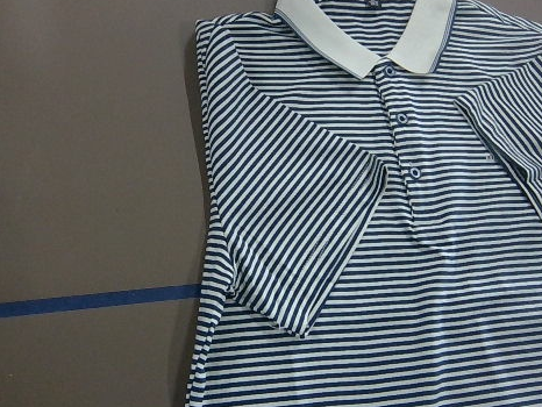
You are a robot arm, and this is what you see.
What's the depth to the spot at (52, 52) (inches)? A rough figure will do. 17 in.
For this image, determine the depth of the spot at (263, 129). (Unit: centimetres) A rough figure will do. 45 cm.
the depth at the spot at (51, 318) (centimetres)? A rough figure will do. 36 cm.
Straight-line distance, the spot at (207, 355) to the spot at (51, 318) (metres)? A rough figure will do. 0.11 m.
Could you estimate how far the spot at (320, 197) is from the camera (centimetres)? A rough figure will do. 44 cm.
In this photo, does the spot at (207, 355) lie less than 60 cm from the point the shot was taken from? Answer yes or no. Yes.
